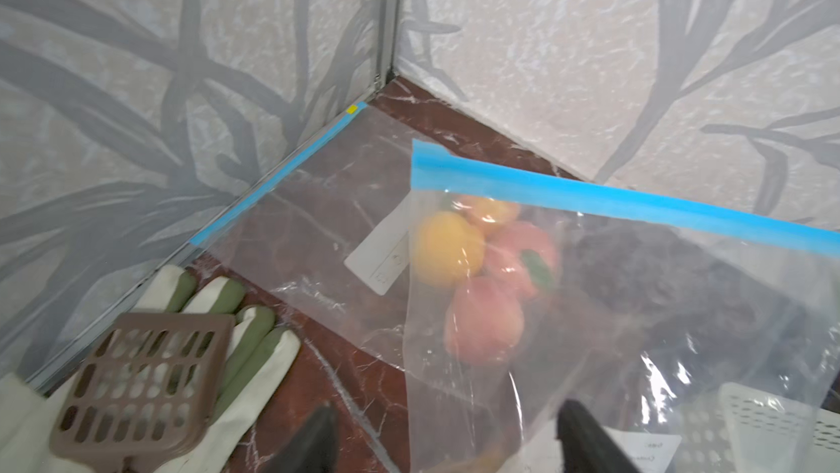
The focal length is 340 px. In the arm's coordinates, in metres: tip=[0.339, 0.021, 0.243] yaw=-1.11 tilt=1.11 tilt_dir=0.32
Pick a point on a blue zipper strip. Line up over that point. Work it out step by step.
Blue zipper strip: at (197, 240)
Where the gripper would land: (372, 464)
Error right in the picture ≈ -0.192 m
Error up in the picture ≈ 0.171 m
Picture right, in the arm's axes = (cos(yaw), sin(yaw)) = (cos(-1.11), sin(-1.11)) = (0.445, -0.896)
Picture up, in the arm's axes = (-sin(yaw), cos(yaw)) = (0.896, 0.445)
Move = error right × picture right + error up × picture up = -0.192 × (0.445, -0.896) + 0.171 × (0.896, 0.445) = (0.068, 0.248) m
New position = tip + move = (0.339, 0.021) + (0.068, 0.248) = (0.407, 0.269) m
Distance to move = √(0.068² + 0.248²) = 0.257 m
Lined up before moving (within 0.02 m)? 0.257 ≥ 0.02, so no
